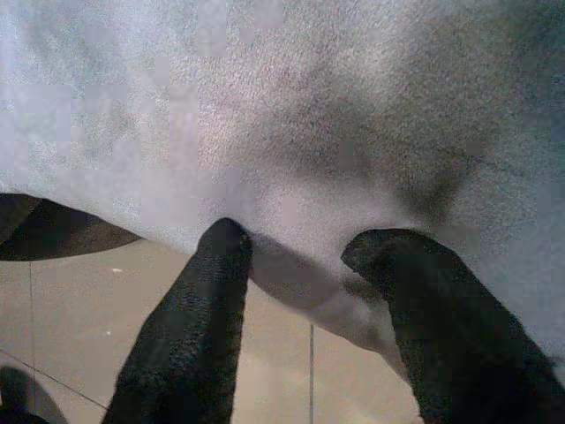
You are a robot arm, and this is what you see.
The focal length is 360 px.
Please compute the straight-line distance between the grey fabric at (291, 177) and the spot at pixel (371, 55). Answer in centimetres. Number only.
3.5
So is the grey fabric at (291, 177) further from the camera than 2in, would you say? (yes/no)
yes
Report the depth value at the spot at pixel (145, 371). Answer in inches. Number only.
2.3
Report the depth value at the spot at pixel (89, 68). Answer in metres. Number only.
0.104
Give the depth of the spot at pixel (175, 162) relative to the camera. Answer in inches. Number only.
4.1
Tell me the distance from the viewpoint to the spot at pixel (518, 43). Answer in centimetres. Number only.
6.0
